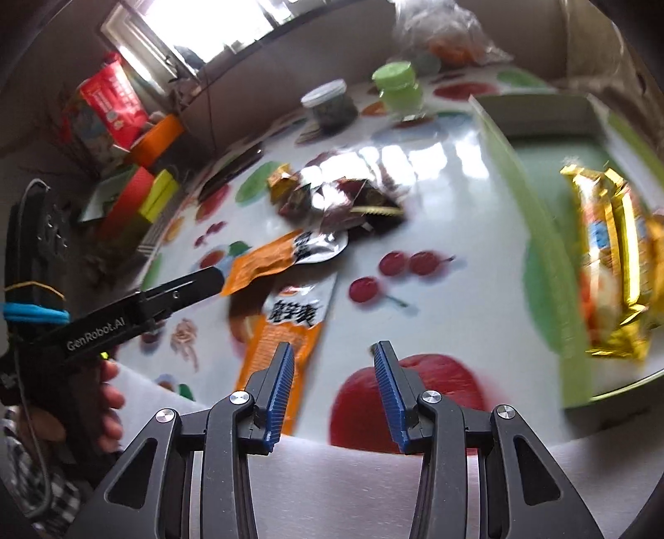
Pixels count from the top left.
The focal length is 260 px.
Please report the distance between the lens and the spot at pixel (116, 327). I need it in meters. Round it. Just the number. 0.08
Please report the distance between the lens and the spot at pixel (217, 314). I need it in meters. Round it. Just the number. 0.22
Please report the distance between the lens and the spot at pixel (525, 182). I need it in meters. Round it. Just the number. 0.10
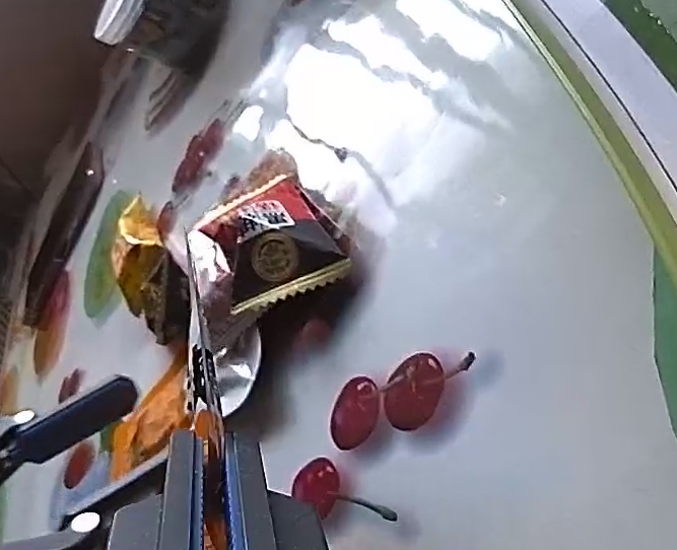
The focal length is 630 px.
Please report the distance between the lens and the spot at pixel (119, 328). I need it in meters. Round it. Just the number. 0.32
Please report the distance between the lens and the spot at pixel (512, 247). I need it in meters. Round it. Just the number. 0.14
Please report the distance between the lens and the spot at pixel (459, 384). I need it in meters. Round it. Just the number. 0.14
